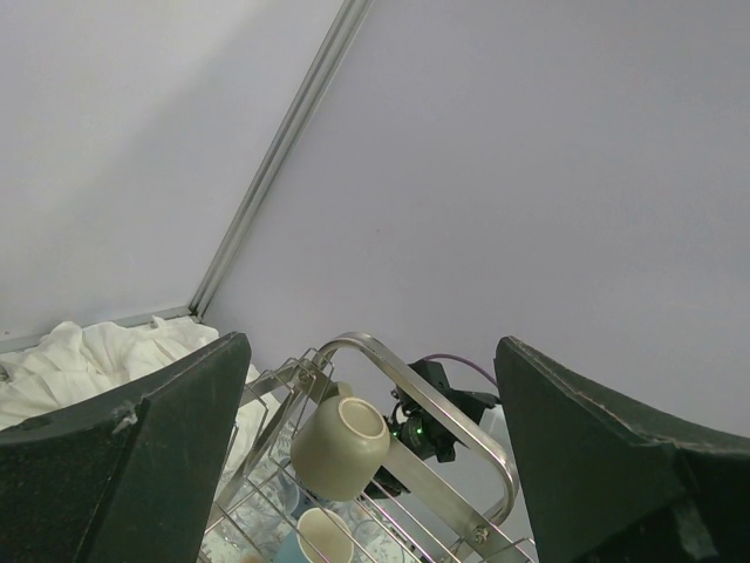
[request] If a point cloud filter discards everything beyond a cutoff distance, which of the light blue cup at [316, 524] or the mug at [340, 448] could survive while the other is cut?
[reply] the mug
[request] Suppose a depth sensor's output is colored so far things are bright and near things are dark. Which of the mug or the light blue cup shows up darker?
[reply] the mug
